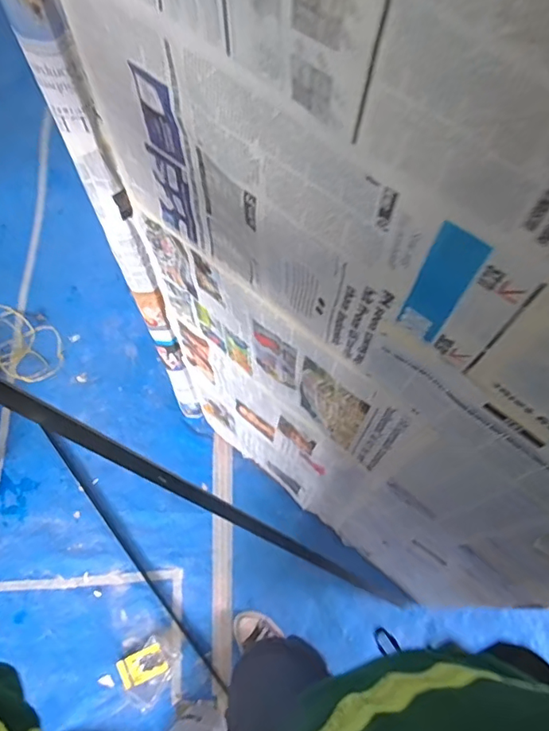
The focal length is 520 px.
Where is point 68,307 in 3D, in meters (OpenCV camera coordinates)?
(-0.686, -0.188, 1.722)

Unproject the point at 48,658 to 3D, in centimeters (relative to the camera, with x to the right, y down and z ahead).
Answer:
(-58.3, 75.6, 125.9)

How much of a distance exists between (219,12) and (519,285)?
280 mm

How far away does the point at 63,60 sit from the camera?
22.65 inches

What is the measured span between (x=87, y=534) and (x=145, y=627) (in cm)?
30.6

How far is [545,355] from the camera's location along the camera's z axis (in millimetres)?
390

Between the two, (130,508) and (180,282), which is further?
(130,508)

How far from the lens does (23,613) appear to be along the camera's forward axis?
1.295 metres

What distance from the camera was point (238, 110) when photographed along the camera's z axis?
438mm

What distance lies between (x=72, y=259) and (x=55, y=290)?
133 millimetres

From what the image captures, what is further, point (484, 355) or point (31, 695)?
point (31, 695)

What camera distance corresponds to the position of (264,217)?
1.683ft

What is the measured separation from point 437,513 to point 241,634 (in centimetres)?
76.1

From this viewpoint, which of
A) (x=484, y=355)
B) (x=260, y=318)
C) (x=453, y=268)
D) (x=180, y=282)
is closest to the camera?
(x=453, y=268)

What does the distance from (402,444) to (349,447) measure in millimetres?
140

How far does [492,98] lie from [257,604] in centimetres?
136.1

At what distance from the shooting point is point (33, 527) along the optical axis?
1.416 metres

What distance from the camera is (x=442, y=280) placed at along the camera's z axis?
410 millimetres

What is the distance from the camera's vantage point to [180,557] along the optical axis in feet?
4.591

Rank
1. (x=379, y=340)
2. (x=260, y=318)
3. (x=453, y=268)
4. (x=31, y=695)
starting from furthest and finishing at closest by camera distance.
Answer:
1. (x=31, y=695)
2. (x=260, y=318)
3. (x=379, y=340)
4. (x=453, y=268)

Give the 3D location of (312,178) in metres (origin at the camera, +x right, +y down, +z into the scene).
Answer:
(0.030, -0.149, 0.431)

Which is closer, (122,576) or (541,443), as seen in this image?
(541,443)

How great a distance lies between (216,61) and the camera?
420mm
